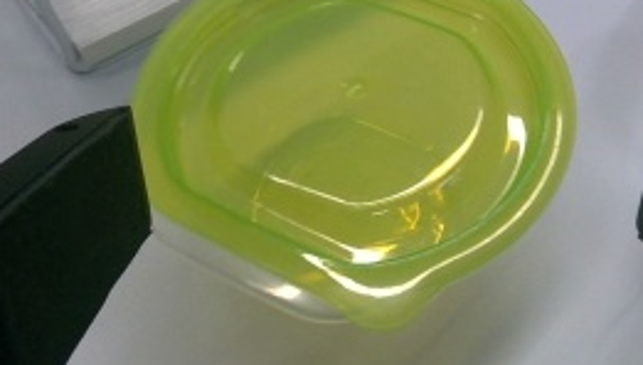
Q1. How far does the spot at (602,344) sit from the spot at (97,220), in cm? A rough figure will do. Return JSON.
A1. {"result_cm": 14}

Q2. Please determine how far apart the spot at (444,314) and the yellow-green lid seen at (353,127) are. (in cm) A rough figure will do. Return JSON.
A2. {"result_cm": 6}

